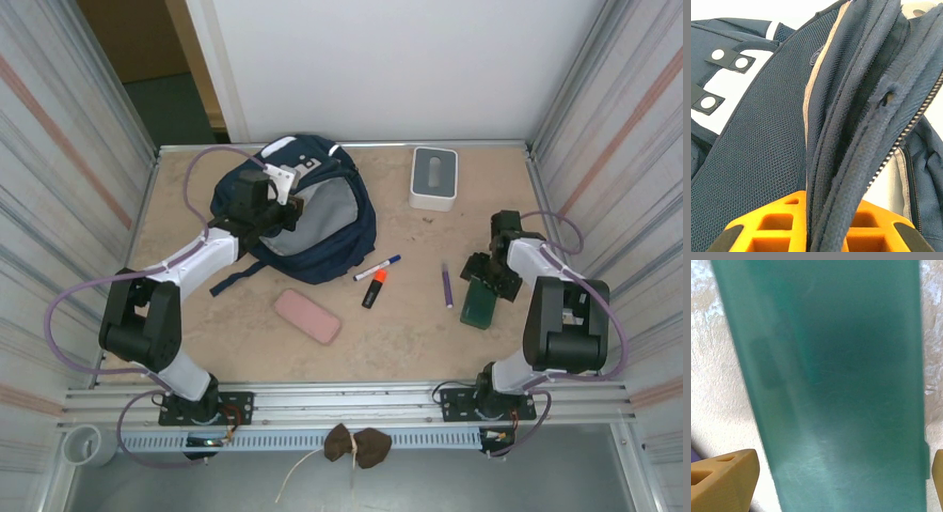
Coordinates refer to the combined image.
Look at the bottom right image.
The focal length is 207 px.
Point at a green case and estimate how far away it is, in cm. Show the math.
Location: (835, 392)
Edges: (747, 389), (922, 380)
Span in pixels = √((922 − 747)² + (389 − 380)²) = 175 px
Physical span ≈ 9.0 cm
Distance = focal length × physical span / span in pixels = 207 × 9.0 / 175 = 10.6 cm
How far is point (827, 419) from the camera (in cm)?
11.0
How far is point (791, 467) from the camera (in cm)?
12.1
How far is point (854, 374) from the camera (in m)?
0.102
